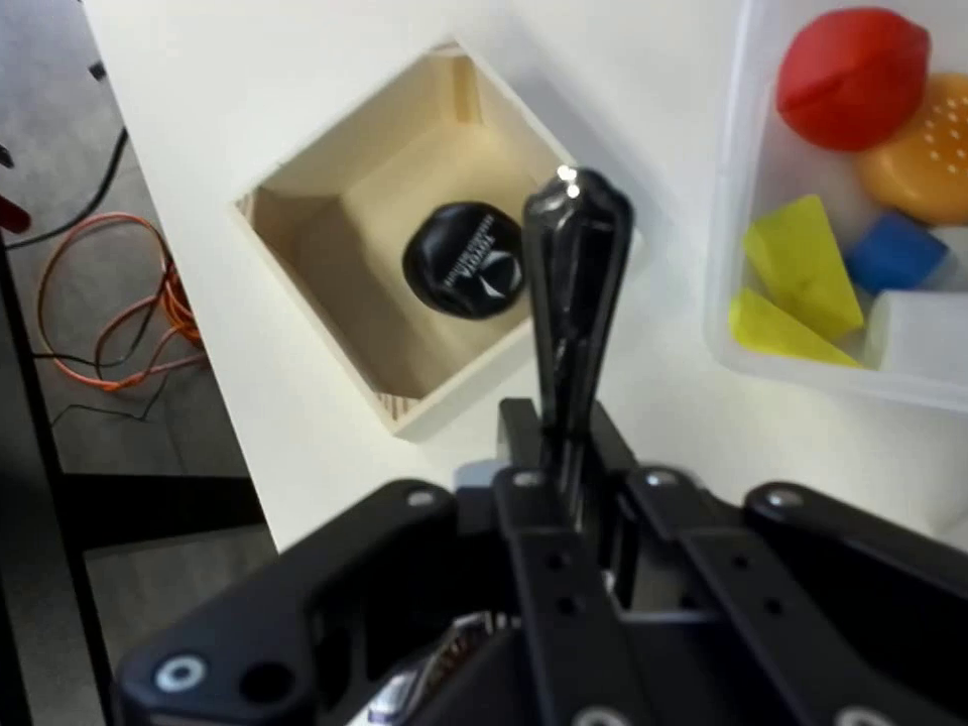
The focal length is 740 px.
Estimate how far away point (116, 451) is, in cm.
130.6
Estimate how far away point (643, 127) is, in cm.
37.3
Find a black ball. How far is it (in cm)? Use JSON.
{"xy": [464, 273], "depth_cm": 32.0}
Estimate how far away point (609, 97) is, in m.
0.38
